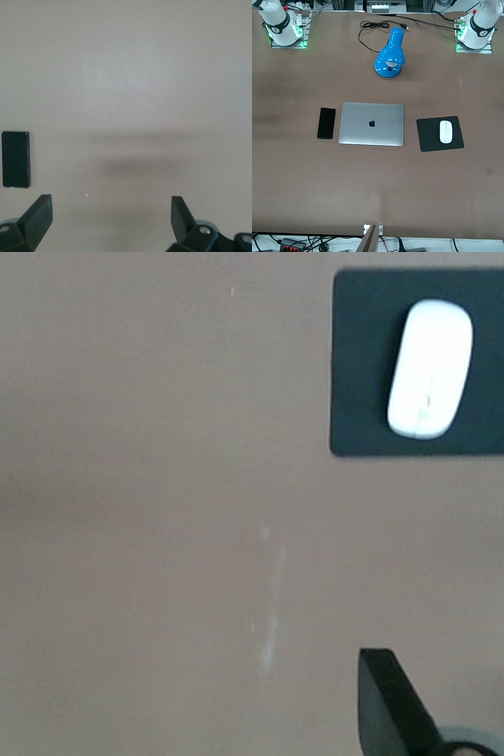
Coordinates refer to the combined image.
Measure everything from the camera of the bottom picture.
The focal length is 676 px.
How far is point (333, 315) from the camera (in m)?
0.57
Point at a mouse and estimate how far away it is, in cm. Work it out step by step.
Location: (429, 369)
Opposite edges: (415, 438), (447, 301)
Size in pixels = sqrt((447 - 415)**2 + (438 - 301)**2) = 141 px
Actual size ~ 11.7 cm
Distance = focal length * actual size / size in pixels = 676 * 11.7 / 141 = 56.1 cm
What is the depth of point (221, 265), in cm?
55.8
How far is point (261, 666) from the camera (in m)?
0.63
